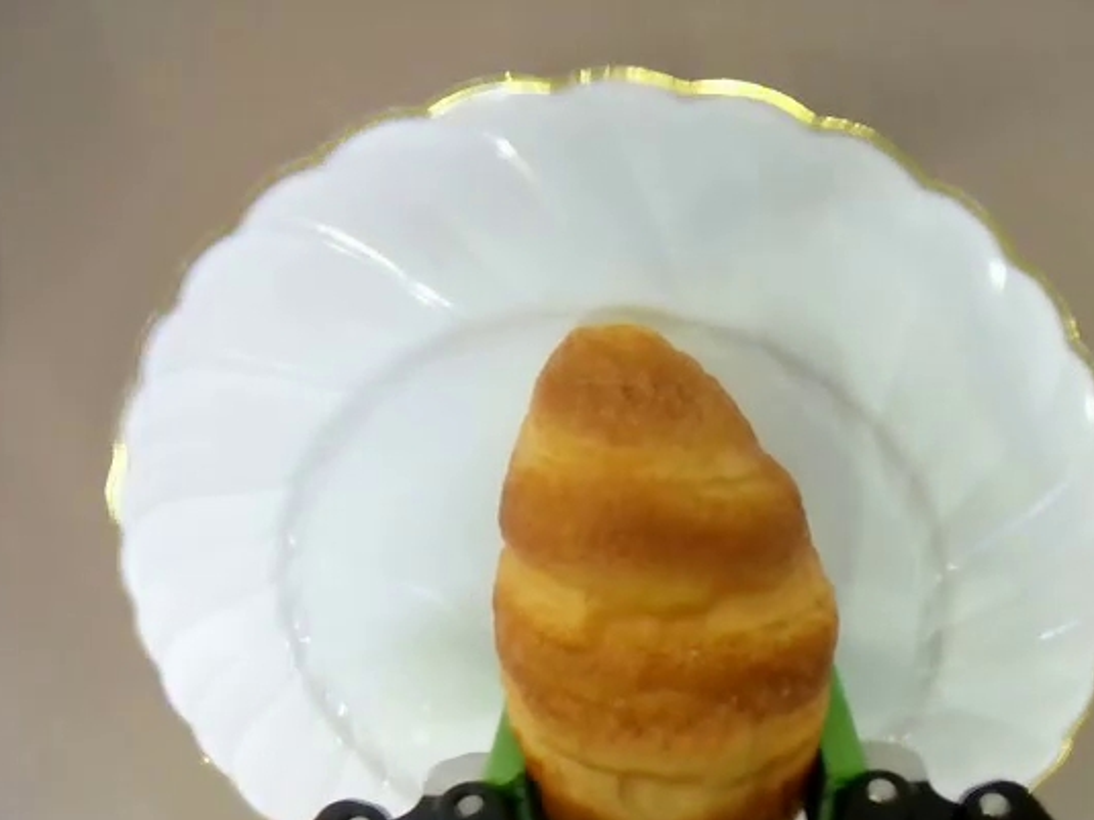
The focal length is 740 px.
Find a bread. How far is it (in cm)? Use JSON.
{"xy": [665, 604], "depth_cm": 10.0}
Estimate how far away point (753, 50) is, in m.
0.105
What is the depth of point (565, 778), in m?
0.106
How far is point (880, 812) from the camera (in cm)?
9.3
